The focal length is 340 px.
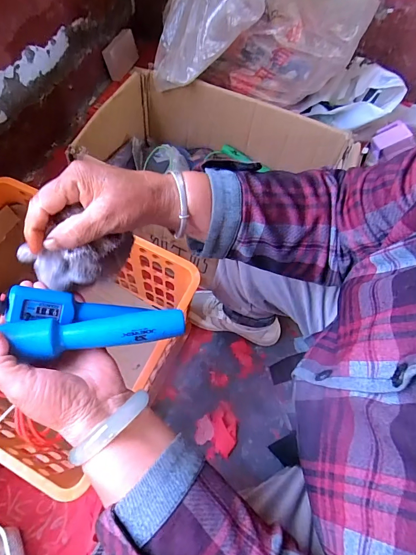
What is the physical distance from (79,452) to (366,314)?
249mm

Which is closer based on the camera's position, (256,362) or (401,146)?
(256,362)

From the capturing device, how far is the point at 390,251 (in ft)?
0.964

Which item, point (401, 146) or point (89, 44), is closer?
point (401, 146)

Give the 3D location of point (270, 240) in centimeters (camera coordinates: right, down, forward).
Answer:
(5.9, -3.7, 34.0)

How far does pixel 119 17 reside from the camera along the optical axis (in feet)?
3.847

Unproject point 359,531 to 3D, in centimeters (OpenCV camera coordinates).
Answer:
(9.3, 15.9, 23.3)

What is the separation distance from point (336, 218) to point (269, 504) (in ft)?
0.995

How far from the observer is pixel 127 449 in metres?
0.254

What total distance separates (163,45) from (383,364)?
0.836 meters

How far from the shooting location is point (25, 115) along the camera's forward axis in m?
0.919

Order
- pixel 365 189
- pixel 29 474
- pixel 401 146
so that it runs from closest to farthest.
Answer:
pixel 365 189
pixel 29 474
pixel 401 146

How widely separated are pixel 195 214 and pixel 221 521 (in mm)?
234

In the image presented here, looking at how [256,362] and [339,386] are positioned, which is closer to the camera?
[339,386]

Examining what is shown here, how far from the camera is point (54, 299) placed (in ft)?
0.971

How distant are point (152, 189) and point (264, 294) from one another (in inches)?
10.69

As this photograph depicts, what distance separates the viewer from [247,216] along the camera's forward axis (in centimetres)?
32.3

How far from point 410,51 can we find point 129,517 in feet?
4.364

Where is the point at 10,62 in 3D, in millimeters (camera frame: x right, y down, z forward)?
(-509, -553, 812)

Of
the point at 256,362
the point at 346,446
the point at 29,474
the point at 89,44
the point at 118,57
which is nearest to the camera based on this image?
the point at 346,446

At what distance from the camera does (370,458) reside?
0.826ft

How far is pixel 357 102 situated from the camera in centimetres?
97.1

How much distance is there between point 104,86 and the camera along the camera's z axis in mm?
1223
